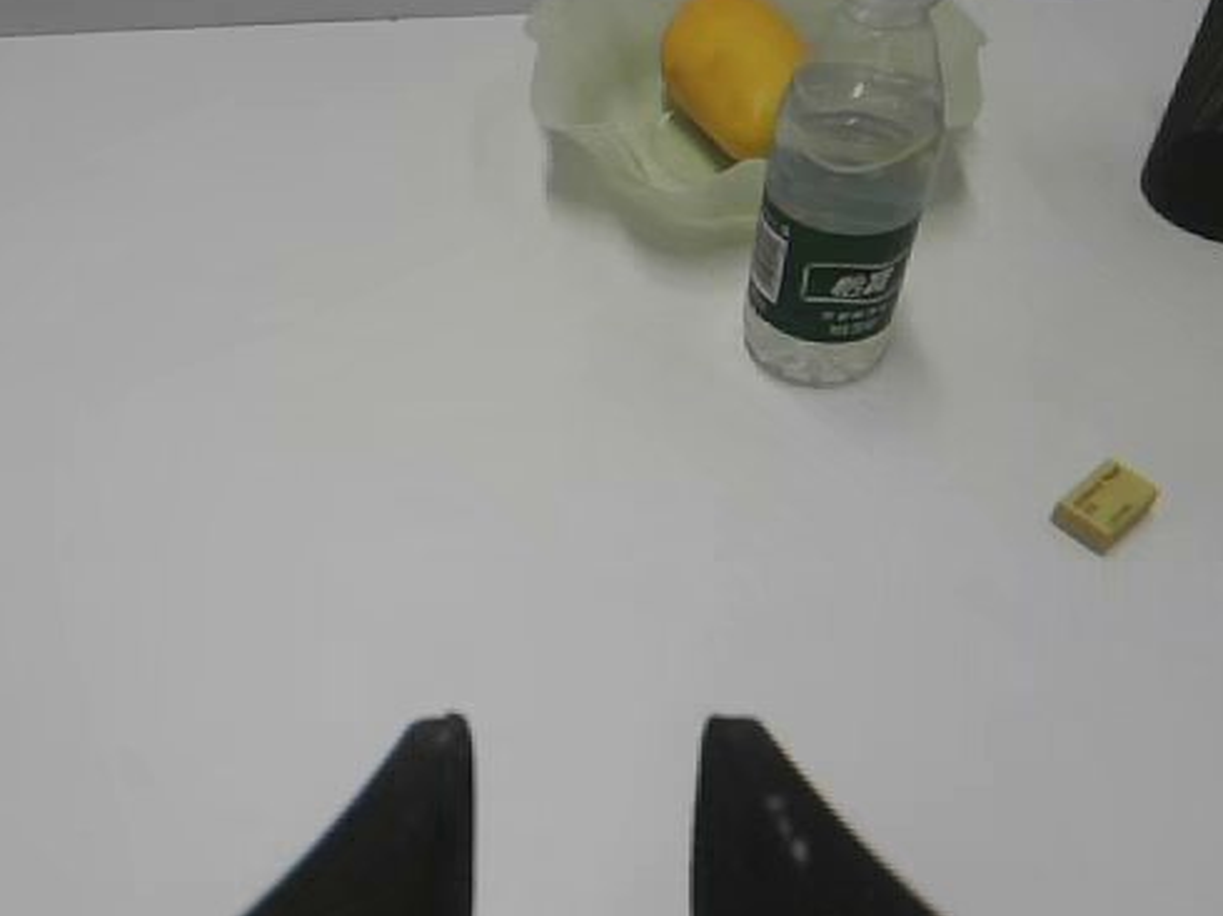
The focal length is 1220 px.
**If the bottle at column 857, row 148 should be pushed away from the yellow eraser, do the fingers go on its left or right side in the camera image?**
Right.

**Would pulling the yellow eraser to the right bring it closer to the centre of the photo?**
No.

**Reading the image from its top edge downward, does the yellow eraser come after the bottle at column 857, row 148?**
Yes.

